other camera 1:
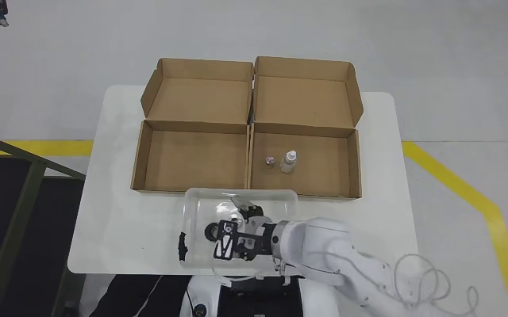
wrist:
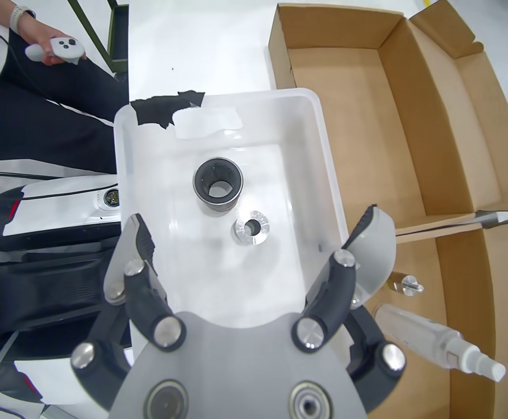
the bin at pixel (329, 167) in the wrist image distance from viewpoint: 7.0 in
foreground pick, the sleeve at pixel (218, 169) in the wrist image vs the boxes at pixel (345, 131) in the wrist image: the sleeve
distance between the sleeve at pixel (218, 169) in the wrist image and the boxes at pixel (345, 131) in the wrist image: 8.5 in
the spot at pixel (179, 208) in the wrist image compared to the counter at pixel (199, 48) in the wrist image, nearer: the spot at pixel (179, 208) in the wrist image
